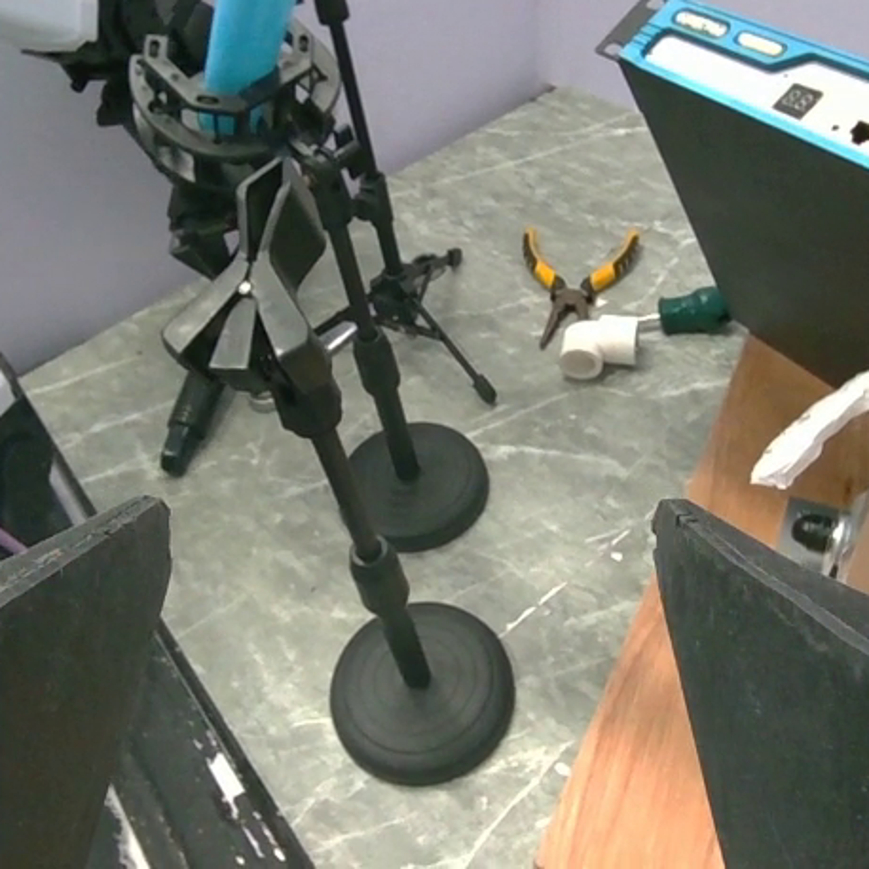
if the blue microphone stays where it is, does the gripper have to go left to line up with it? yep
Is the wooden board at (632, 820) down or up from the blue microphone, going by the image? down
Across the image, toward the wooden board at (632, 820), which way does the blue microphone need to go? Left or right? right
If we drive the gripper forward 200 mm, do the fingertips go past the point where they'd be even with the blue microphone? nope
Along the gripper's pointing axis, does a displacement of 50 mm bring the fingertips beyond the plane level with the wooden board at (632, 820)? yep
